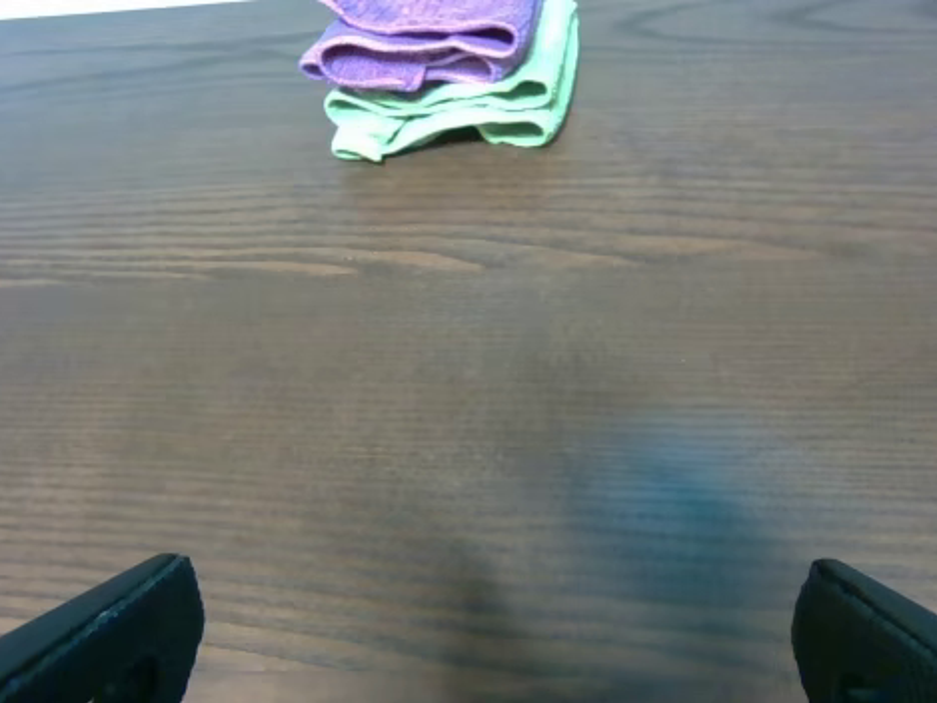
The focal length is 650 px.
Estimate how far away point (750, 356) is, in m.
0.26
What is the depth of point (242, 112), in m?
0.43
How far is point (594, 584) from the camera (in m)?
0.21
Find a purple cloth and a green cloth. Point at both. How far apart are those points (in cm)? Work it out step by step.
Purple cloth: at (398, 42), depth ≈ 34.6 cm
Green cloth: at (514, 108), depth ≈ 36.1 cm
Gap in the image plane ≈ 6.9 cm
Depth gap = 36.1 − 34.6 = 1.5 cm
Distance = √(gap in the image plane² + depth gap²) = √(6.9² + 1.5²) = 7.1 cm
